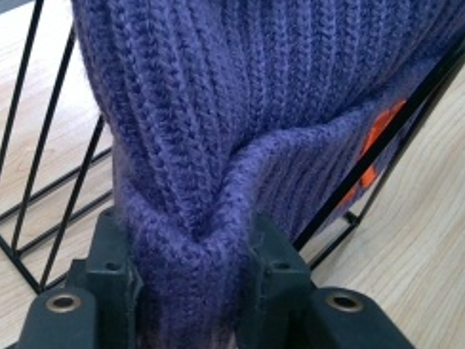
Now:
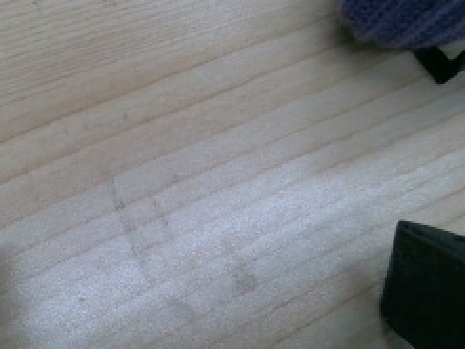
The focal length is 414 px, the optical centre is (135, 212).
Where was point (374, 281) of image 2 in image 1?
out of view
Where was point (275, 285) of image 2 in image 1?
out of view
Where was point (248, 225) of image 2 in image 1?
out of view
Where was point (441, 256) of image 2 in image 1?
on the gripper
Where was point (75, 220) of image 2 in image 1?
out of view
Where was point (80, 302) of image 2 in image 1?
out of view
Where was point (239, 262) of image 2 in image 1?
out of view
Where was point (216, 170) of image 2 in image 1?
out of view
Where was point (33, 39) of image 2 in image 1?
out of view
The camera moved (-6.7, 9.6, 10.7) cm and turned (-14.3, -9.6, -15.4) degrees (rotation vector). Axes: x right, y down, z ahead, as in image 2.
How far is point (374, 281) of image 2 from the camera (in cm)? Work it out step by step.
Same point in image 1: out of view, so can't triangulate
Estimated depth ≈ 9.9 cm
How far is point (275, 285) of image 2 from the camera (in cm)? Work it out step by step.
Same point in image 1: out of view, so can't triangulate
Estimated depth ≈ 10.0 cm
